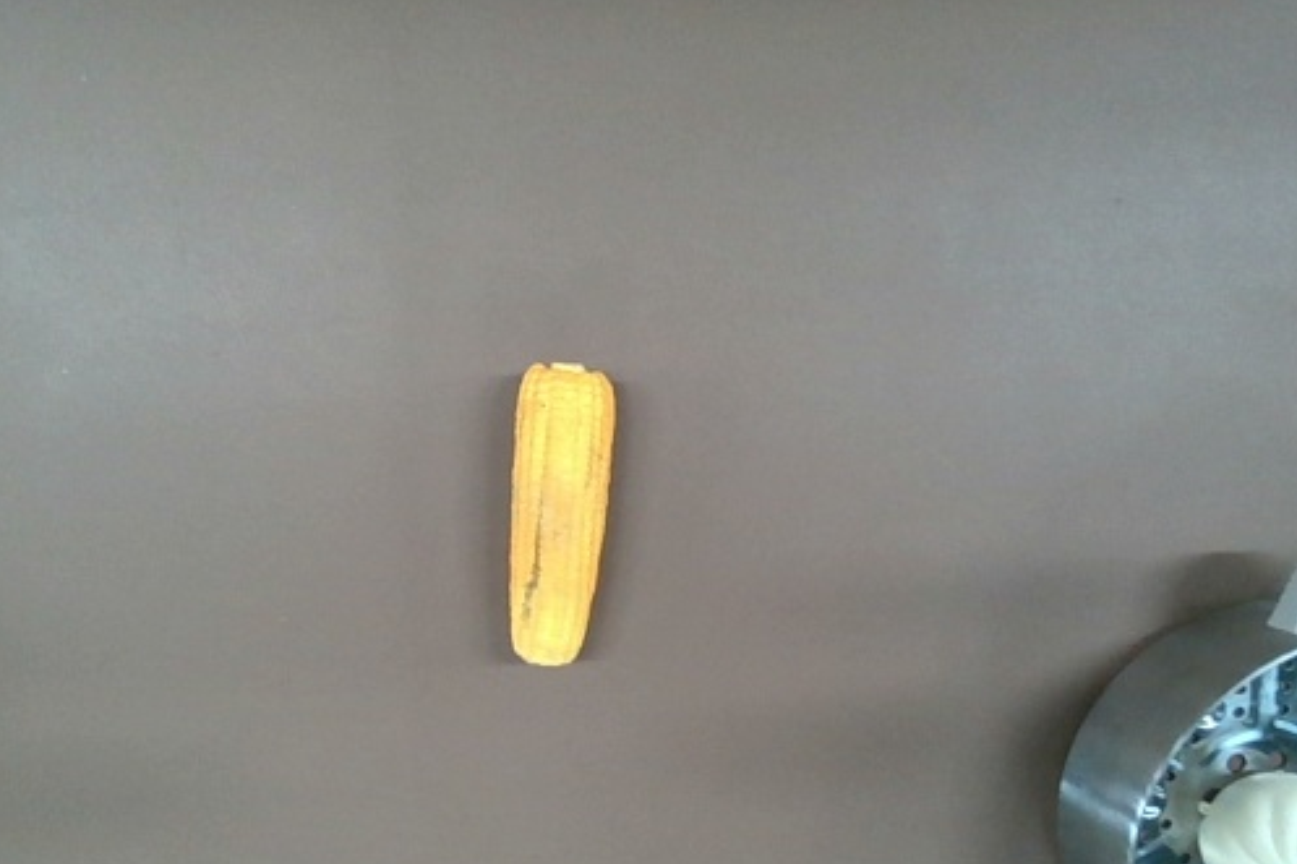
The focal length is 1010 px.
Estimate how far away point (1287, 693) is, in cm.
56.4
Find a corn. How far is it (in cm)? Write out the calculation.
Pixel: (567, 403)
Opposite edges: (544, 665), (569, 363)
Size in pixels = sqrt((569 - 544)**2 + (665 - 363)**2) = 303 px
Physical size ~ 15.5 cm
Depth = focal length * physical size / size in pixels = 1010 * 15.5 / 303 = 51.7 cm
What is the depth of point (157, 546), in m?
0.55
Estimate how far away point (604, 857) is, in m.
0.58
